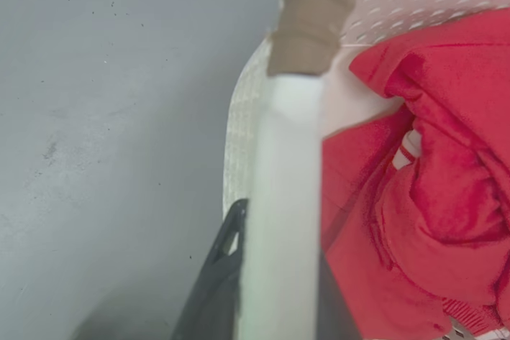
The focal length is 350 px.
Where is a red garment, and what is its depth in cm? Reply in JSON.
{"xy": [457, 231], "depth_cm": 20.9}
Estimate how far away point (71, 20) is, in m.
0.368
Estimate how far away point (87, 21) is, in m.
0.373
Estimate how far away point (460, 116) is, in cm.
19.6
